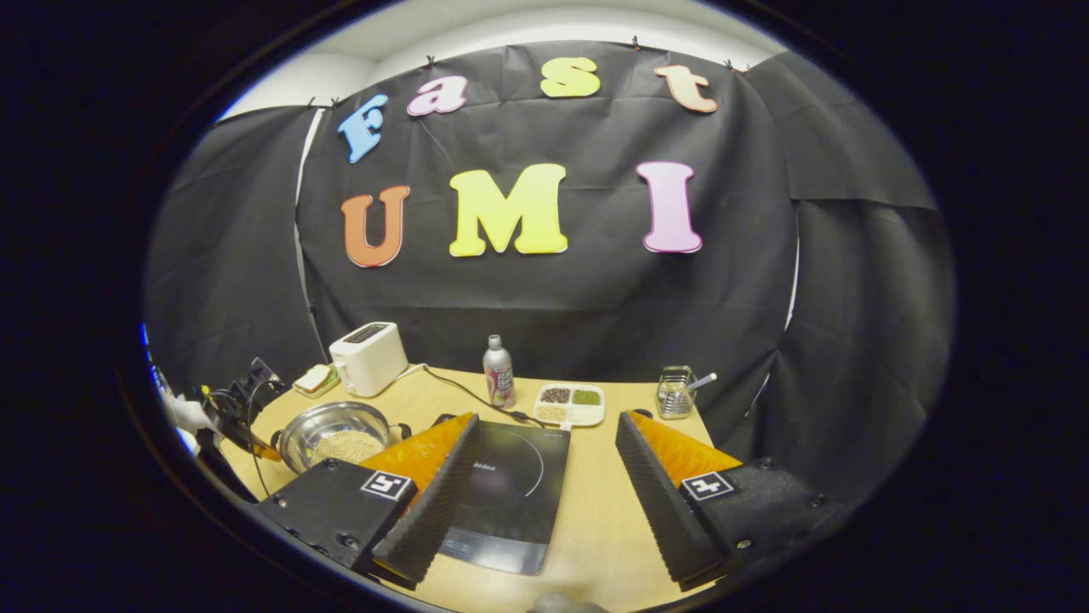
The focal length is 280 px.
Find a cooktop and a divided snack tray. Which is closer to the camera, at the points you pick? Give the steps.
Cooktop: pixel (511, 486), depth ≈ 34.1 cm
Divided snack tray: pixel (570, 404), depth ≈ 61.3 cm
Compare the depths: 34.1 < 61.3
Answer: cooktop
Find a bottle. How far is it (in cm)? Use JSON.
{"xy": [498, 382], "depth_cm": 59.5}
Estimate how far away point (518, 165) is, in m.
0.686
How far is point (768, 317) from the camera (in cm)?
66.6
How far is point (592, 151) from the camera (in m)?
0.645
